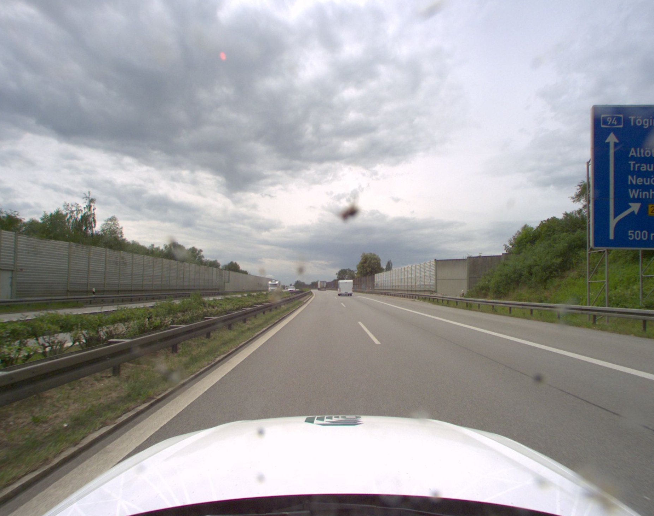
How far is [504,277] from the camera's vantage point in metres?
27.0

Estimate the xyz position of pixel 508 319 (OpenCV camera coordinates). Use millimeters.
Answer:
(8247, 2798, 15367)

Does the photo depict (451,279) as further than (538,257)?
Yes

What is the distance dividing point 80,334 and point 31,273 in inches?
855

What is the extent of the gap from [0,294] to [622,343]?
2862cm

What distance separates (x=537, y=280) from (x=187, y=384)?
2423 centimetres

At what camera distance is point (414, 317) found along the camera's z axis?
1697 cm

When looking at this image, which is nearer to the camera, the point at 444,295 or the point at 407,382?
the point at 407,382

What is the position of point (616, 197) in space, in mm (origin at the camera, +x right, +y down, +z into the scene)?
(11543, -2323, 13857)

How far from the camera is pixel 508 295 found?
2613 centimetres

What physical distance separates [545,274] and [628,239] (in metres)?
9.78

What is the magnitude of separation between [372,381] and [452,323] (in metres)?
9.85

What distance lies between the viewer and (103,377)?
496cm

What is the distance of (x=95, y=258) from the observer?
27.5m

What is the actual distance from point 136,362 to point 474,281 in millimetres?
32325

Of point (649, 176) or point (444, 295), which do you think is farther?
point (444, 295)

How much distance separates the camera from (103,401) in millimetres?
4102

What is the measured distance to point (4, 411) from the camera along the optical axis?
350 cm

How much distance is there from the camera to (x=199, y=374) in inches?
237

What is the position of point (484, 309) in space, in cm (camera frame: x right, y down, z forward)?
(1048, 342, 2255)

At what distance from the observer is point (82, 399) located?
13.5 feet

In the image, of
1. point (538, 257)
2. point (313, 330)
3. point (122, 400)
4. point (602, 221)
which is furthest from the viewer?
point (538, 257)

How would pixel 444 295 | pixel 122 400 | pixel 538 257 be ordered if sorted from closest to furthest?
pixel 122 400, pixel 538 257, pixel 444 295
